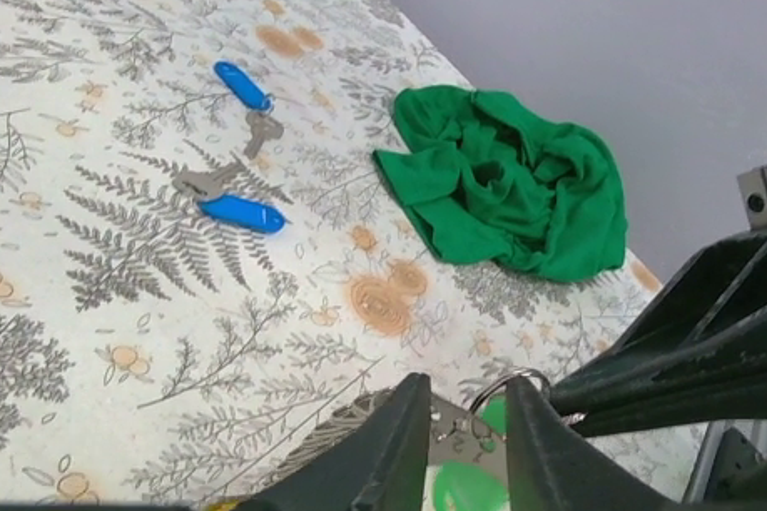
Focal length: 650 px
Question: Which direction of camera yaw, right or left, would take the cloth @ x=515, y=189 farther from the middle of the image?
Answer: left

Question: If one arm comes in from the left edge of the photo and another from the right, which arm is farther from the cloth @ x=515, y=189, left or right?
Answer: left

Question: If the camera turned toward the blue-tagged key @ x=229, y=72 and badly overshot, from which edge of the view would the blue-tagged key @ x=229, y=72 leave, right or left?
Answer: right

